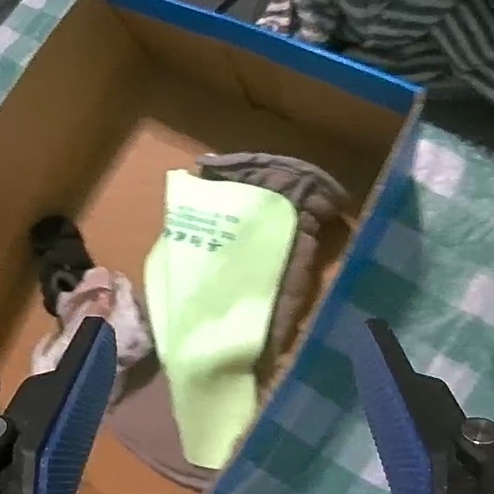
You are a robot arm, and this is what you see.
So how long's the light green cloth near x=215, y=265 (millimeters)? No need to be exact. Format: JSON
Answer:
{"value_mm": 148}
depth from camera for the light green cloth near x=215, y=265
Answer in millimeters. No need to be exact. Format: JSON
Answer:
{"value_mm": 277}
